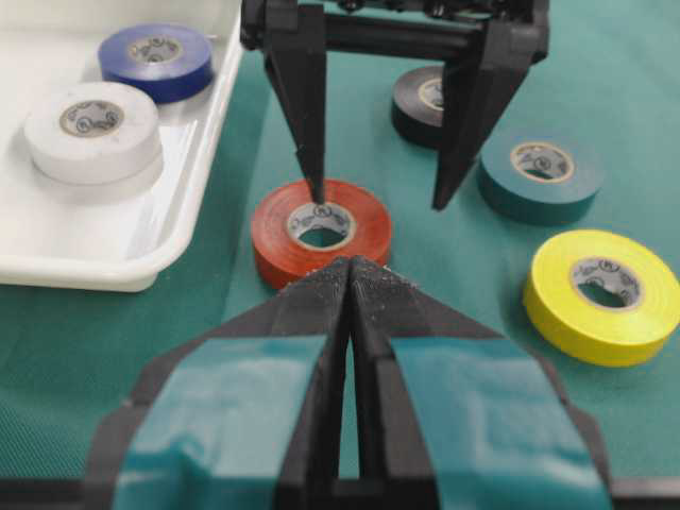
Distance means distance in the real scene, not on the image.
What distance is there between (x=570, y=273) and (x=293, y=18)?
0.163 m

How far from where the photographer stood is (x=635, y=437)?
266 millimetres

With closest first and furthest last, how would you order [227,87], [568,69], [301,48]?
[301,48], [227,87], [568,69]

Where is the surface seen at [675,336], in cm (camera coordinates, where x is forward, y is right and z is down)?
(30.2, 15.6, 3.8)

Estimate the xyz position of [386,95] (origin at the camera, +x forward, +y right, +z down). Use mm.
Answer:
(427, 37, -98)

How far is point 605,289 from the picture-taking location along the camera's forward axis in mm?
312

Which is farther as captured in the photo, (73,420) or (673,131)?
(673,131)

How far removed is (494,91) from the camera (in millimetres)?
267

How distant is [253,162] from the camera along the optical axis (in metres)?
0.376

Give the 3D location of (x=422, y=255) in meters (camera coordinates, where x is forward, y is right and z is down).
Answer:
(0.330, 0.046, 0.002)

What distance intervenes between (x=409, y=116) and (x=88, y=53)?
0.723ft

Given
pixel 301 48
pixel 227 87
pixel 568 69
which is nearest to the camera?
pixel 301 48

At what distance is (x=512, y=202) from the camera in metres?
0.345

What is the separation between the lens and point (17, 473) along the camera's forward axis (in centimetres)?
24.7

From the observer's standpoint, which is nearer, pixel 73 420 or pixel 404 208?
pixel 73 420

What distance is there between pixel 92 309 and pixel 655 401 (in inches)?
9.58

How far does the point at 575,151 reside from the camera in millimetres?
367

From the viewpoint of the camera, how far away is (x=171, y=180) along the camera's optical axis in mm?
361

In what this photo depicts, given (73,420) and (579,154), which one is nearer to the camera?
(73,420)

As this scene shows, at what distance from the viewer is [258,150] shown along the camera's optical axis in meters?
0.383

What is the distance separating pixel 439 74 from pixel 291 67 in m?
0.185

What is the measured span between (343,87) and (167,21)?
0.138 m

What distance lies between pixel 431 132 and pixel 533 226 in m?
0.080
